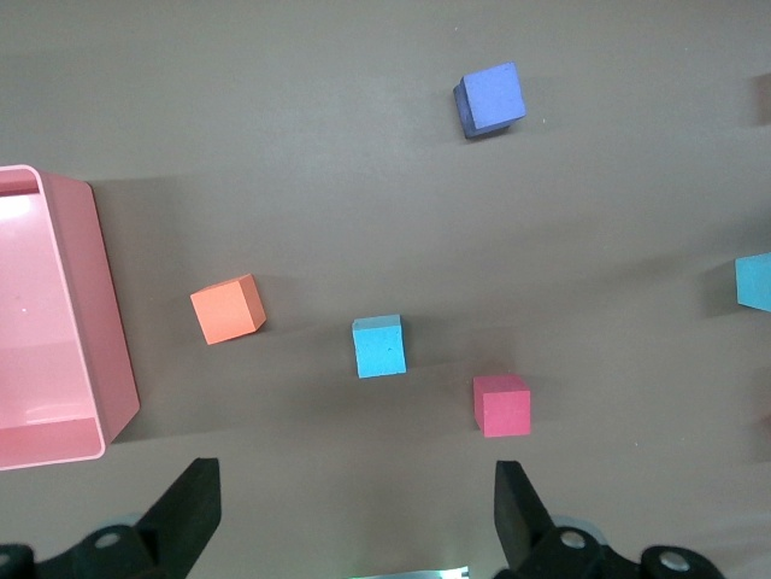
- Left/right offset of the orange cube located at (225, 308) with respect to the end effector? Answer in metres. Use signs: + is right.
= -0.179
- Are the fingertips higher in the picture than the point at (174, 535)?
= Yes
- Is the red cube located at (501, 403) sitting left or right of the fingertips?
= right
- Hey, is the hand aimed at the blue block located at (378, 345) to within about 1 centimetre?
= No
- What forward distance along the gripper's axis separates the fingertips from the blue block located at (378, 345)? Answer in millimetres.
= 386
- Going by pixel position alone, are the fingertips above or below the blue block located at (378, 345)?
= Below
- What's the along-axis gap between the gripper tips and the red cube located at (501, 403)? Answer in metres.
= 0.403
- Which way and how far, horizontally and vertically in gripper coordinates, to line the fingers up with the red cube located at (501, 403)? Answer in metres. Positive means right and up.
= [0.148, -0.107]
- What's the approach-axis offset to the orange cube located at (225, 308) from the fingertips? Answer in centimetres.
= 37.6
